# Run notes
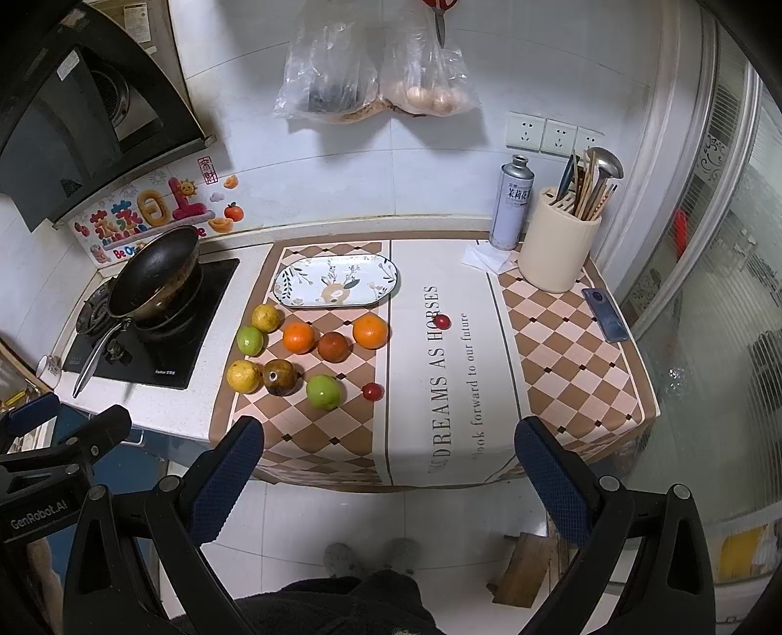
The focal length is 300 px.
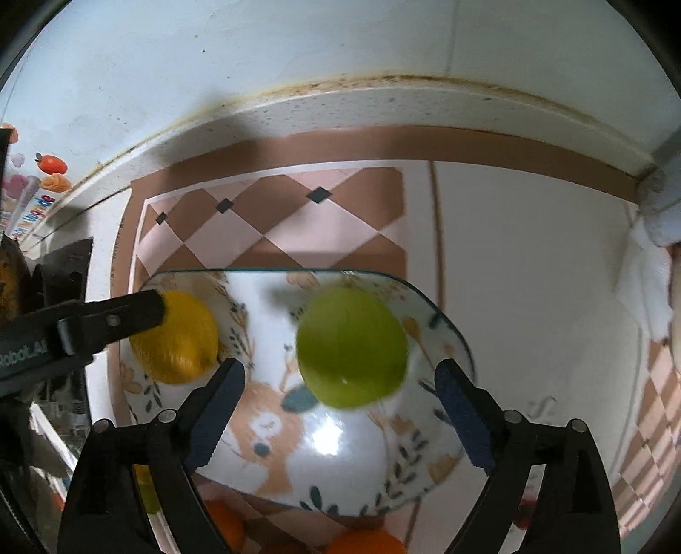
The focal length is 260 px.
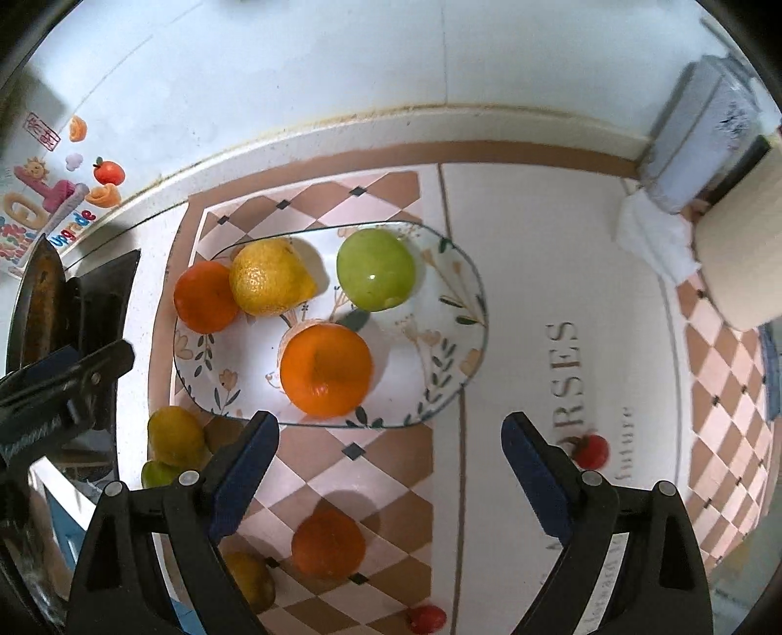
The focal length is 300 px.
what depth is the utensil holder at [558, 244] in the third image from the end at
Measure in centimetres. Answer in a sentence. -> I'd estimate 54 centimeters.
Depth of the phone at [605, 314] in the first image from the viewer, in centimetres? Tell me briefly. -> Somewhere near 58 centimeters.
